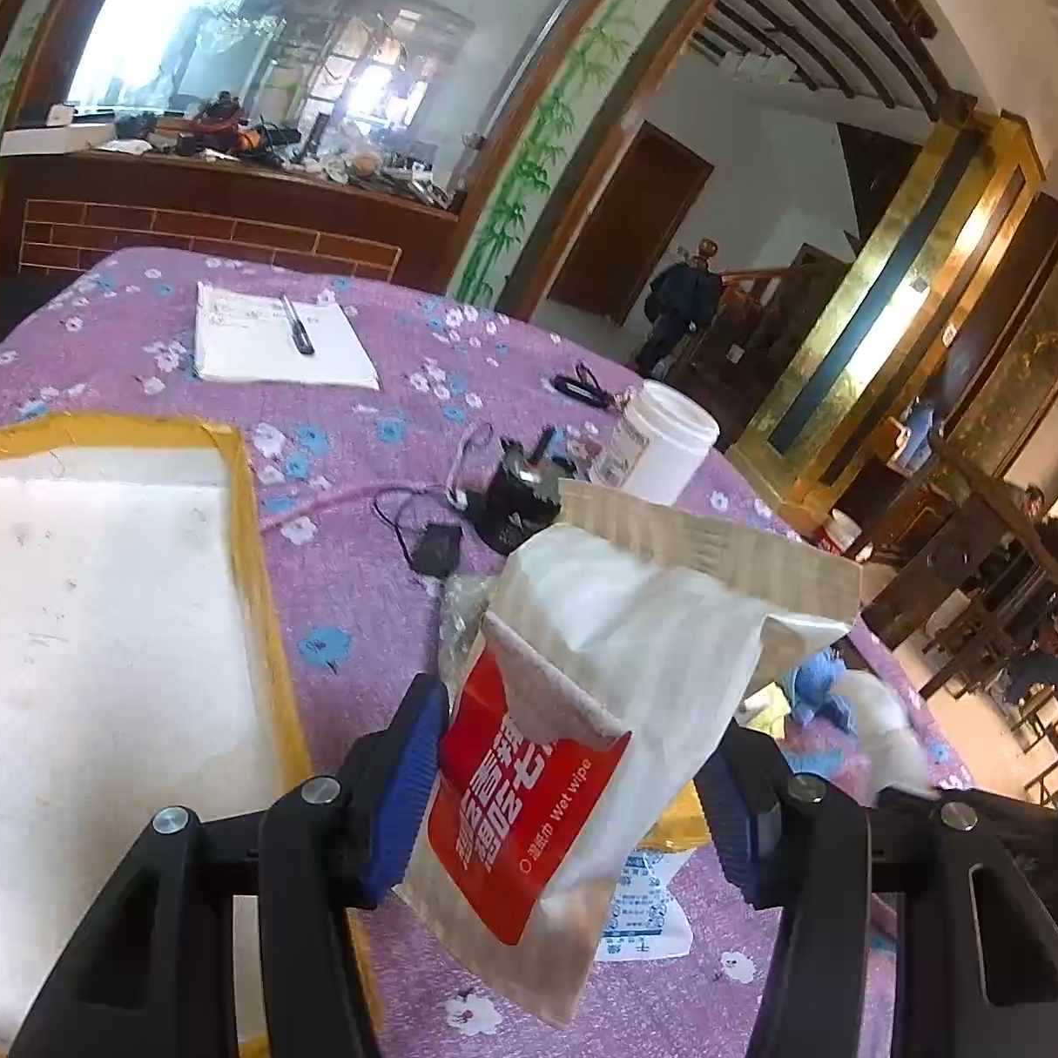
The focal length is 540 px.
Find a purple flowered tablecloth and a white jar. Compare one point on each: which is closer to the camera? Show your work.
Purple flowered tablecloth: at (357, 585), depth ≈ 28.3 cm
White jar: at (666, 454), depth ≈ 46.0 cm
Compare the depths: 28.3 < 46.0
Closer to the camera: purple flowered tablecloth
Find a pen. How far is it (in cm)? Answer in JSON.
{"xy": [303, 340], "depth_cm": 44.8}
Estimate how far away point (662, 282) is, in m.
3.108
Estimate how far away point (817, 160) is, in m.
3.669
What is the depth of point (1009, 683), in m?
2.814
